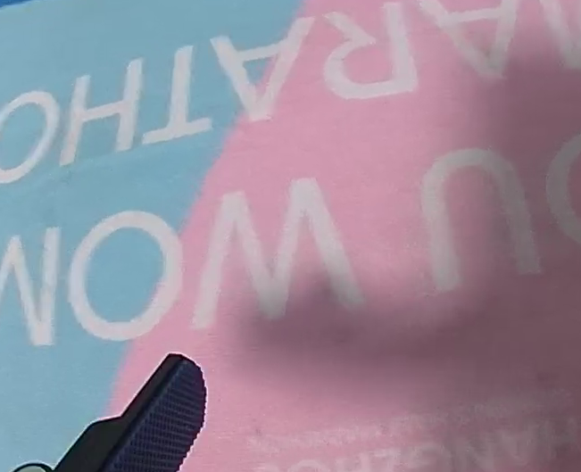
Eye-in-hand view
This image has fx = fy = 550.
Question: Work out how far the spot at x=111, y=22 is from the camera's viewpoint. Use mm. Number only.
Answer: 246

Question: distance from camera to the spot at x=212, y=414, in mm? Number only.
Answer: 170

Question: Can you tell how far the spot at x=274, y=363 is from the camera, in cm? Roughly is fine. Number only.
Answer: 17

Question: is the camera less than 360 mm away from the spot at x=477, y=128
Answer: yes

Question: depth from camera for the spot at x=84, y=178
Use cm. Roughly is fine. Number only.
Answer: 22

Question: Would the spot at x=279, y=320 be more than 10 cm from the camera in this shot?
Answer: yes

